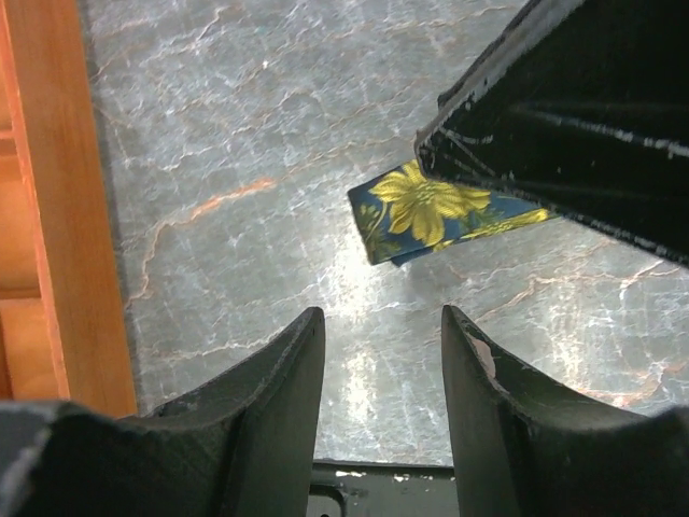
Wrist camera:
Is the floral cloth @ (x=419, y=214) on the gripper's line, within 0.53 inches?
A. No B. Yes
A

How far forward must the end effector still travel before its fingertips come level with the floral cloth?
A. 2.6 inches B. 5.0 inches C. 9.7 inches
A

